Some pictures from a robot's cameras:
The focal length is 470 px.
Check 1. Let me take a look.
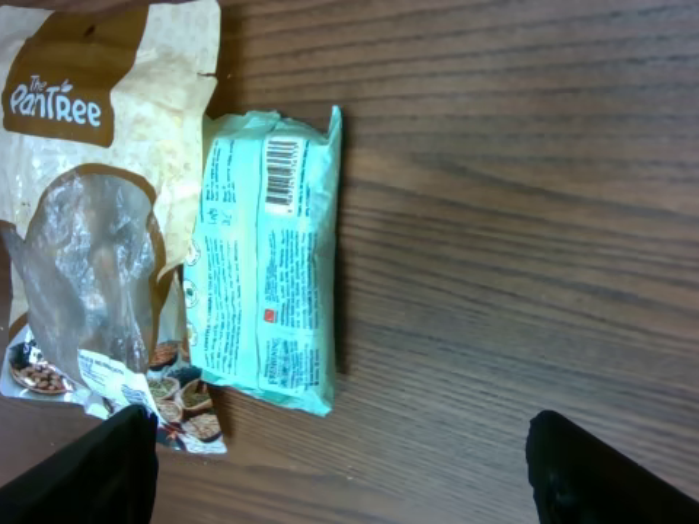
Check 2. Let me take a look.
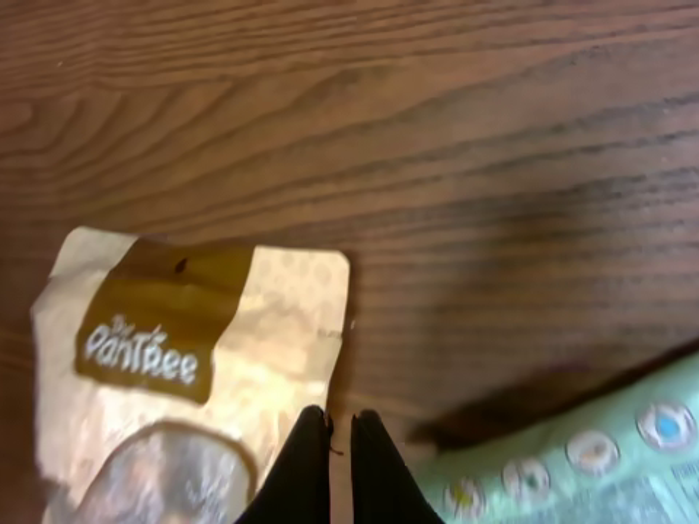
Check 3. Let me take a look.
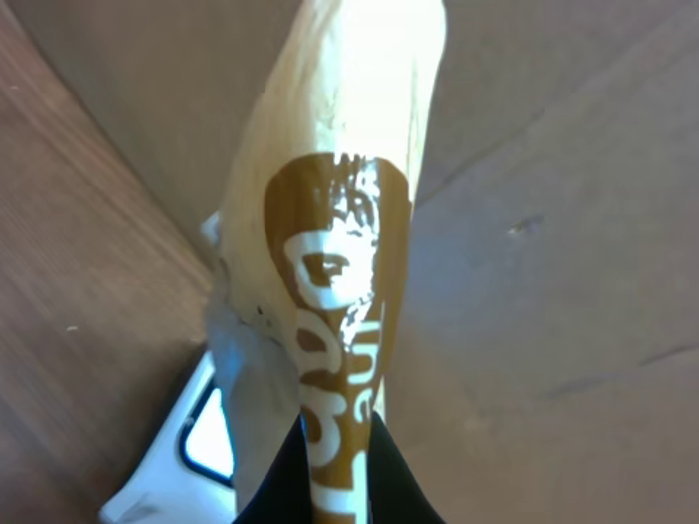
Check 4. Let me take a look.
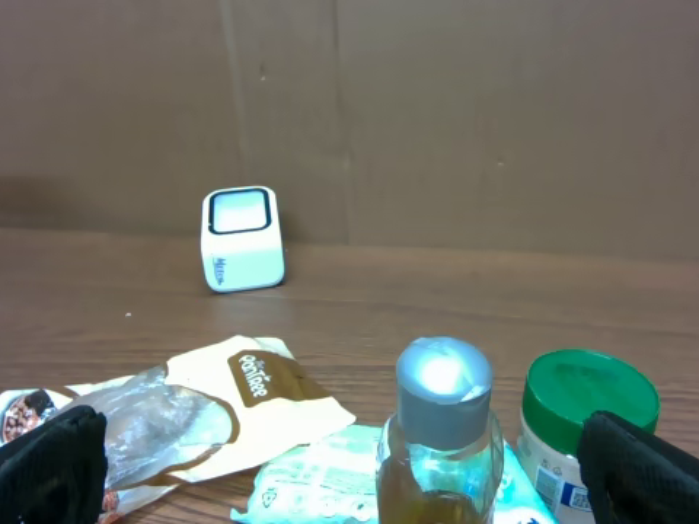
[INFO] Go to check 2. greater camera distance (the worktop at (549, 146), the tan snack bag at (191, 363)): the tan snack bag
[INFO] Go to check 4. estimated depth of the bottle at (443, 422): 6 inches
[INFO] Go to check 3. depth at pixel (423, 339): 12 inches
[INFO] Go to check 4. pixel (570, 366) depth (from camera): 11 inches
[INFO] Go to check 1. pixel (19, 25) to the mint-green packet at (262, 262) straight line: 7 inches
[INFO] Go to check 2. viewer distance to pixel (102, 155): 9 inches
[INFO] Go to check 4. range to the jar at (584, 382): 10 inches
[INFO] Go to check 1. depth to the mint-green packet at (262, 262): 8 inches
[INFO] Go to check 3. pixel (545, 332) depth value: 11 inches
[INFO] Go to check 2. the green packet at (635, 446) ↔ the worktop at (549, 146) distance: 4 inches
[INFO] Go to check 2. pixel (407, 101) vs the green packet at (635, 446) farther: pixel (407, 101)
